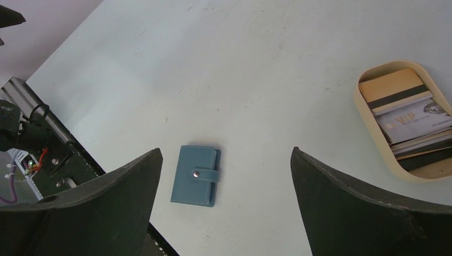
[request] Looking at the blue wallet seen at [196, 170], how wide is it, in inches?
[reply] 3
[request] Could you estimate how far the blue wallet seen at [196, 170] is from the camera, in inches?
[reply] 16
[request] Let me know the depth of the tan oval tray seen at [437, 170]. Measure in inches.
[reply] 13
